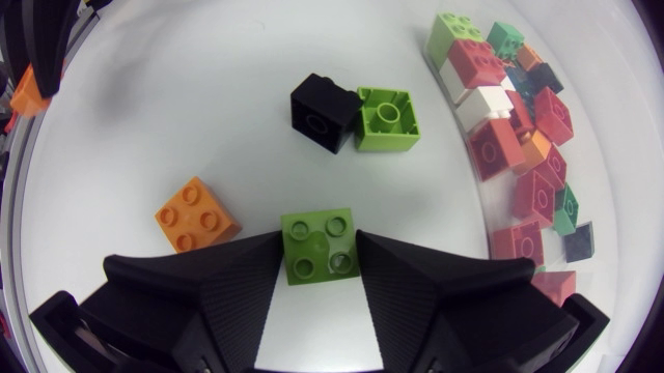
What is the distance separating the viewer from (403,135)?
114 mm

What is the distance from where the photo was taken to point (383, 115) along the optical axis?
0.418ft

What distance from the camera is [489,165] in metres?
0.118

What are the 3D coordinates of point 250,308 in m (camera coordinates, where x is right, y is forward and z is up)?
(-0.028, 0.077, -0.051)

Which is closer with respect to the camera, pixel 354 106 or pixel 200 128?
pixel 354 106

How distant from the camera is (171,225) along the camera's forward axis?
3.66 inches

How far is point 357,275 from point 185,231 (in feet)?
0.289

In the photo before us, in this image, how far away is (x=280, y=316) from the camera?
0.102 m

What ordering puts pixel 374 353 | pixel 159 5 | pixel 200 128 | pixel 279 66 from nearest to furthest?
pixel 374 353 < pixel 200 128 < pixel 279 66 < pixel 159 5

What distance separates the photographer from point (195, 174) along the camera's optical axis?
0.122 metres

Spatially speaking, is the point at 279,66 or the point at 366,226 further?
the point at 279,66

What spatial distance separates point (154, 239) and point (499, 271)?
157 mm

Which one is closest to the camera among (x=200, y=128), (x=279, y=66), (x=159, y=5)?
(x=200, y=128)

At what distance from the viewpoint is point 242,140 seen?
0.432 ft

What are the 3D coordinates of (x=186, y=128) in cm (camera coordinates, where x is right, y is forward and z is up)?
(-8.7, 13.1, 2.9)

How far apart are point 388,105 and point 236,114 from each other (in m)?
0.091

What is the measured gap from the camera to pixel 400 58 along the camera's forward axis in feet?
0.549

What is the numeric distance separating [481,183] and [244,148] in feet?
0.489

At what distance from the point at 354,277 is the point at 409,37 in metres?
0.201

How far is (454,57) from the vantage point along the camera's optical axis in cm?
13.0

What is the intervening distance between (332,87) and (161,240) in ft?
0.412

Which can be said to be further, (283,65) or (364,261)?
(283,65)

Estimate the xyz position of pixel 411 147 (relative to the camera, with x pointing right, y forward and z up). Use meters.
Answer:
(0.055, 0.140, 0.017)
